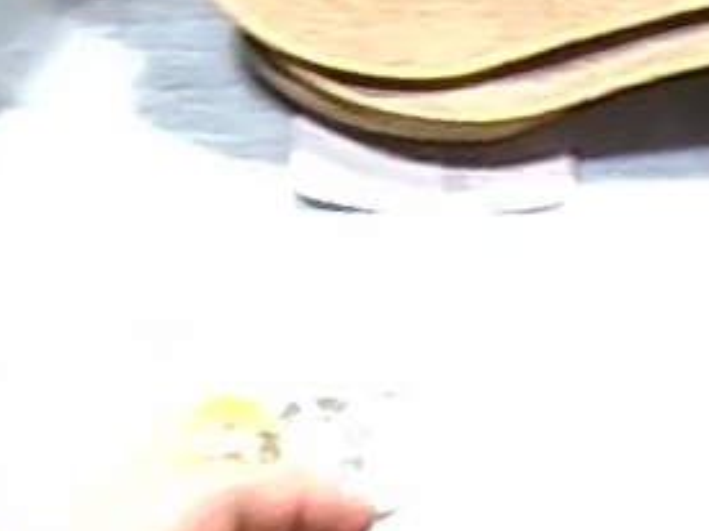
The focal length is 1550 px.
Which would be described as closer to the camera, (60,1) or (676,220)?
(676,220)

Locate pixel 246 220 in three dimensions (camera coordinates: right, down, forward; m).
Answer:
(-0.039, -0.016, 0.567)

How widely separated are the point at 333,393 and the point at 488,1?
159 mm

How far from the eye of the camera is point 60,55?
0.622m

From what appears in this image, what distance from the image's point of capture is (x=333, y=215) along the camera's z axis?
56.8 cm

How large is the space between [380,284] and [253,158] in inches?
2.87

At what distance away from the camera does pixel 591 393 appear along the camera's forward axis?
1.752ft

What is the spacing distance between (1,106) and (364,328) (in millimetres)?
175

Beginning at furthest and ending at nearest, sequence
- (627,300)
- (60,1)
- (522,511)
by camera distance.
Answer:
1. (60,1)
2. (627,300)
3. (522,511)

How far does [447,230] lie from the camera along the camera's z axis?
0.565m

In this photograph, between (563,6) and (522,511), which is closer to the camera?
(522,511)

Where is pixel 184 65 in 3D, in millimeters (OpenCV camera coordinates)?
(-67, -79, 615)

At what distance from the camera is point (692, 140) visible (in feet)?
1.896

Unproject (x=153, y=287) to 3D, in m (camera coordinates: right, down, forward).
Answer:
(-0.070, 0.007, 0.551)

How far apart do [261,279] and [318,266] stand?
0.067 feet

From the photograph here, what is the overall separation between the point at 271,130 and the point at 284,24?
0.045 m

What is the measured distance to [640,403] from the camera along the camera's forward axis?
53.3 cm

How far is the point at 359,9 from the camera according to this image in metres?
0.573

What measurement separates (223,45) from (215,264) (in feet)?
0.353

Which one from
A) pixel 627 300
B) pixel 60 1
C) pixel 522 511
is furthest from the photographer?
pixel 60 1

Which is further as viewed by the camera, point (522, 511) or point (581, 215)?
point (581, 215)

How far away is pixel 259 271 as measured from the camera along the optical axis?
1.817 ft

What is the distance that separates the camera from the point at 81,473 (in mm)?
517
